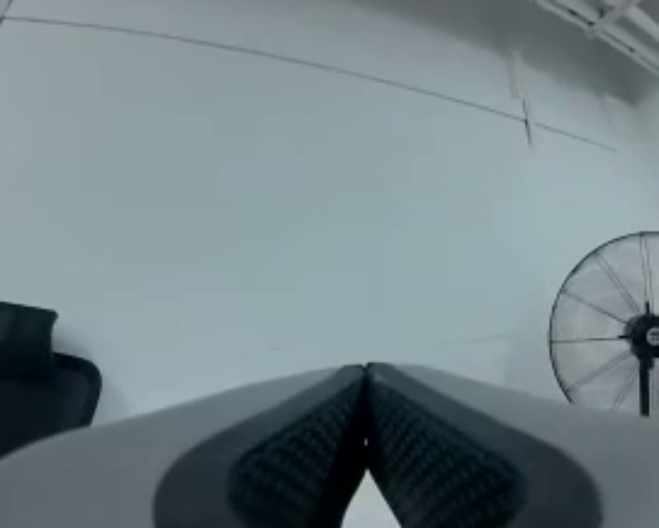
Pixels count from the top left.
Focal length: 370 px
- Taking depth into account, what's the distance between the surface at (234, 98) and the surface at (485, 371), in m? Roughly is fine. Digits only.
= 1.4
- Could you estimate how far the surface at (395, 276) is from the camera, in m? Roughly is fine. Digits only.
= 1.3
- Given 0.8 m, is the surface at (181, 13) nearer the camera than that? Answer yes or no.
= No.
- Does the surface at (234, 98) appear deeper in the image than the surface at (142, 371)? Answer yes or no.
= Yes.
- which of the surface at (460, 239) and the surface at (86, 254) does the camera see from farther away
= surface at (460, 239)
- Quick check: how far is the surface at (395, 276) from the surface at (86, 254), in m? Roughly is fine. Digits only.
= 1.0
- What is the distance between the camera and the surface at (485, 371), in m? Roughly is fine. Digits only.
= 1.3
